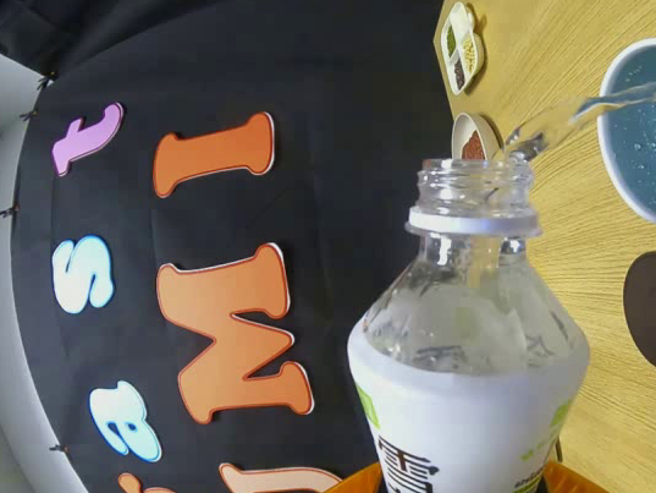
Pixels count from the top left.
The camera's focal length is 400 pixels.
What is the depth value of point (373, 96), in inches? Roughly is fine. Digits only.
33
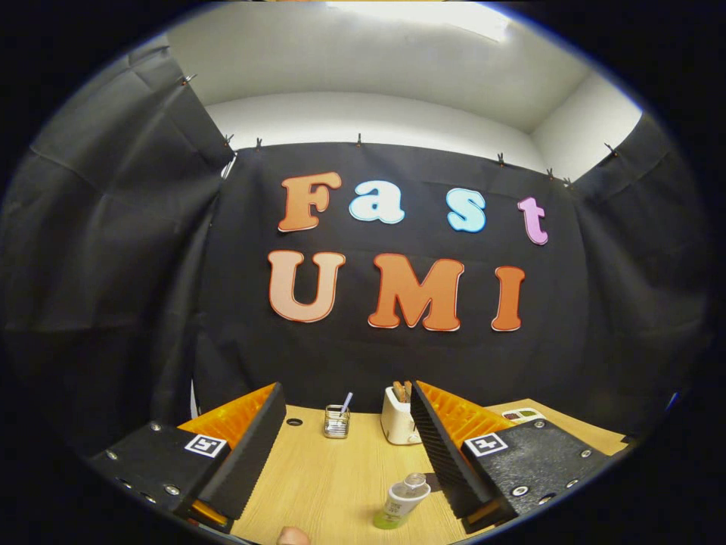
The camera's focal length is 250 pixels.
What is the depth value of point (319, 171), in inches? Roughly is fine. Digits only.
42
